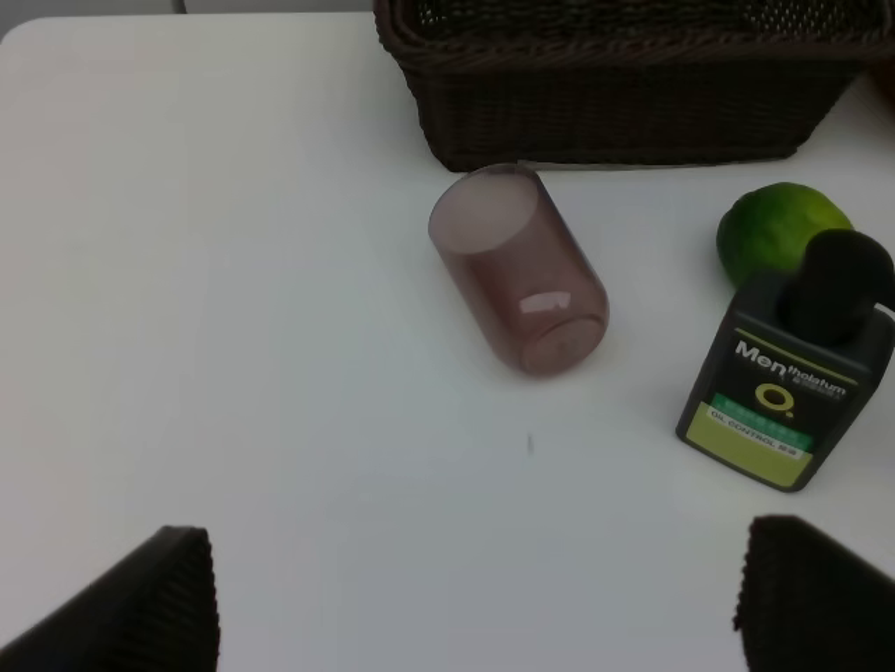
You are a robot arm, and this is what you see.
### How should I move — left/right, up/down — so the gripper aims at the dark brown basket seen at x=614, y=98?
3.5 inches right, 0.5 inches up

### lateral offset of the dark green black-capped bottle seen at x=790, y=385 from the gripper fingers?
5.2 inches right

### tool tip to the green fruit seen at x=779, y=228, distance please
approximately 14.4 inches

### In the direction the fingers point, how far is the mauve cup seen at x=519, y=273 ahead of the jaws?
approximately 11.3 inches

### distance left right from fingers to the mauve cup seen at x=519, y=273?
1.2 inches right

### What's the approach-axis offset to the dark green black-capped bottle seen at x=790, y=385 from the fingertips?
approximately 8.1 inches

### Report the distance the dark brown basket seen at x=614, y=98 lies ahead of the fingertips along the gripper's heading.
approximately 15.5 inches

